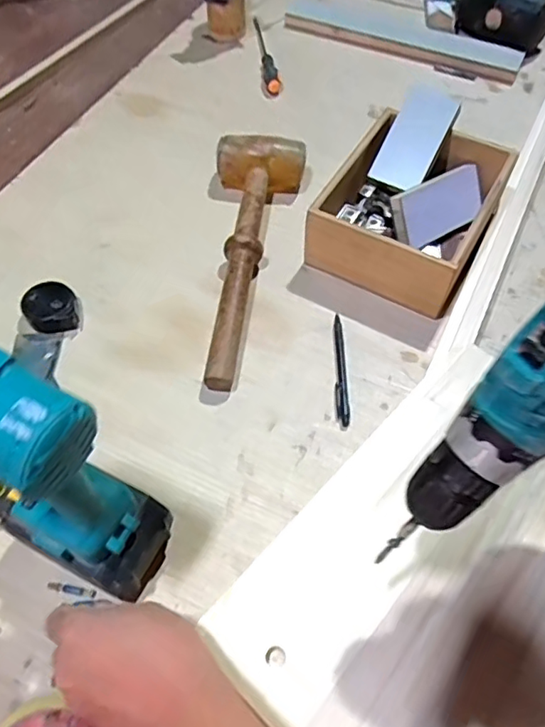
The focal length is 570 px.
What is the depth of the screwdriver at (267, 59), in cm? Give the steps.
Edge pixels: (254, 17), (275, 97)
Physical span across the line of sight: about 13.0 cm
Span in pixels = sqrt((275 - 254)^2 + (97 - 17)^2) = 83 px
Depth = focal length * physical span / span in pixels = 570 * 13.0 / 83 = 89.3 cm
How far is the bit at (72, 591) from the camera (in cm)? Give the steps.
Edge pixels: (47, 584), (95, 595)
Physical span across the line of sight: about 4.1 cm
Span in pixels = sqrt((95 - 47)^2 + (595 - 584)^2) = 49 px
Depth = focal length * physical span / span in pixels = 570 * 4.1 / 49 = 47.7 cm
